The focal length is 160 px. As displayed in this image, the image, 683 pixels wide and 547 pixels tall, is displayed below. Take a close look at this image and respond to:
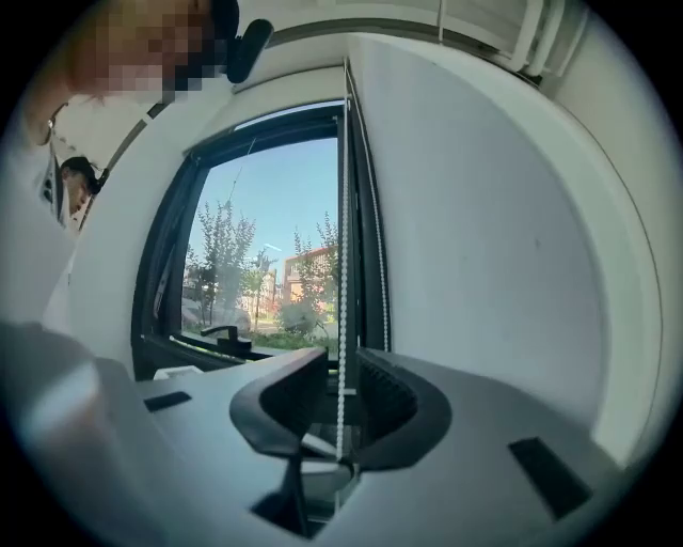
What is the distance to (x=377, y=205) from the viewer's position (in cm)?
27.3

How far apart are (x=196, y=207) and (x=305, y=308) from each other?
64.1 cm

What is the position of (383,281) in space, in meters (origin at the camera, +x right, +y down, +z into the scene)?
(0.063, 0.015, 0.238)

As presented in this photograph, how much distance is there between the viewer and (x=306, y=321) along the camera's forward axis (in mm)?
396

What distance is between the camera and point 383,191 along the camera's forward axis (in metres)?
0.279

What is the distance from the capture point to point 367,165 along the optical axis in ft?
0.986

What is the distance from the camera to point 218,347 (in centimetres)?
37.2

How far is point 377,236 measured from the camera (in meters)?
0.258

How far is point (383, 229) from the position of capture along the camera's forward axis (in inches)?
10.39

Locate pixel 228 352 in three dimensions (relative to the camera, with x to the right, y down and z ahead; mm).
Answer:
(-314, 224, 368)

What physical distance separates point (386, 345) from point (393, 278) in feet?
0.324

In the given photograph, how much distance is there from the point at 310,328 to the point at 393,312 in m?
0.243

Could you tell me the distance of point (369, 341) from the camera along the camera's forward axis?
0.225 metres
